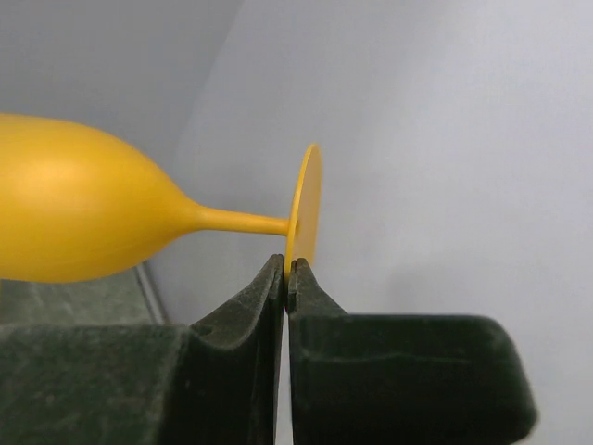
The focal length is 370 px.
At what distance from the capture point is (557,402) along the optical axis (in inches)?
10.17

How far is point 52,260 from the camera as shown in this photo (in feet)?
0.490

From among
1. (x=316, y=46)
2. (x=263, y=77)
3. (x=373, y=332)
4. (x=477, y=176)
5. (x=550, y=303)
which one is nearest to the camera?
(x=373, y=332)

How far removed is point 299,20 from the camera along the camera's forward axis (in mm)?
399

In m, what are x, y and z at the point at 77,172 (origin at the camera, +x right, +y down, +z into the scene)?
(-0.091, -0.019, 0.145)

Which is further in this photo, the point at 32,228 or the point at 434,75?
the point at 434,75

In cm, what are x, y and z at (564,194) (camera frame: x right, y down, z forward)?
(18.0, -1.8, 24.8)

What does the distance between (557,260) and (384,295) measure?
14.7cm

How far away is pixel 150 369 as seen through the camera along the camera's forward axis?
31 mm

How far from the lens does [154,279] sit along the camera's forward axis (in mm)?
703

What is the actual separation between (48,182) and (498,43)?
30.1 centimetres

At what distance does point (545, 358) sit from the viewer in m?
0.261

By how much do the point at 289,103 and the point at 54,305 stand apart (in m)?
0.474

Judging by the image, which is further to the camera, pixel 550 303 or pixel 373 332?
pixel 550 303

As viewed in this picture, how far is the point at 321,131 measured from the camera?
0.390m

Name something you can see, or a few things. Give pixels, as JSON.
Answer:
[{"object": "orange wine glass", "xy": [83, 218]}]

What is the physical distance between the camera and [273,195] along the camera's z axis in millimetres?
451

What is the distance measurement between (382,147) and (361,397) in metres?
0.329
